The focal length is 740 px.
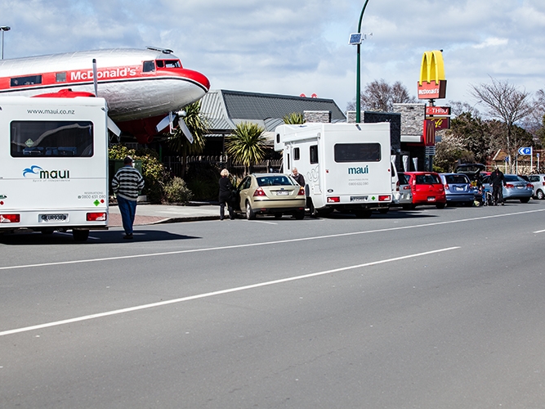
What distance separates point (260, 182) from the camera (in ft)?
76.4

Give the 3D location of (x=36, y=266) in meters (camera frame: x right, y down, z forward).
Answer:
(-3.83, 1.00, 12.08)

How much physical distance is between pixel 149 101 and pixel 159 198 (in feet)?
13.6

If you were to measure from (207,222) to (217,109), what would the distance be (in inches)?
1277

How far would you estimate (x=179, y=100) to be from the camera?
3051 cm

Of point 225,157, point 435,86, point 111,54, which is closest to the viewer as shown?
point 111,54

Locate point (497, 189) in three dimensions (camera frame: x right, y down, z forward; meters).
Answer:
(10.21, -0.69, 33.69)

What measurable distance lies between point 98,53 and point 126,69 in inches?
64.5

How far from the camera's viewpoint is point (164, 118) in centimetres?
3167

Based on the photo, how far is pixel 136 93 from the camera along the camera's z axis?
30.1 m

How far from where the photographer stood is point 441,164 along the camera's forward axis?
66.4m

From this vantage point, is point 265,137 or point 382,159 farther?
point 265,137

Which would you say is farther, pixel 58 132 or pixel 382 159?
pixel 382 159

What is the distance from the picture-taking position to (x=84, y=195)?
15373 millimetres

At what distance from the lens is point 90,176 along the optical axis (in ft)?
50.6

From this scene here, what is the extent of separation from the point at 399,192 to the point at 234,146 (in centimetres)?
1049

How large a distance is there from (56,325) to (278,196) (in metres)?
15.3

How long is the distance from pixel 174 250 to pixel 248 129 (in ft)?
75.6

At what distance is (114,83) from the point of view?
1176 inches

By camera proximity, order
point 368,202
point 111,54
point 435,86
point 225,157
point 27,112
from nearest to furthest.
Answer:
point 27,112
point 368,202
point 111,54
point 225,157
point 435,86

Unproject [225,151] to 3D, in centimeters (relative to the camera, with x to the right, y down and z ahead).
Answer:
(-244, -271, 3827)

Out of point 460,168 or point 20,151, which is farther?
point 460,168

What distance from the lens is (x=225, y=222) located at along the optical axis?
74.2 ft
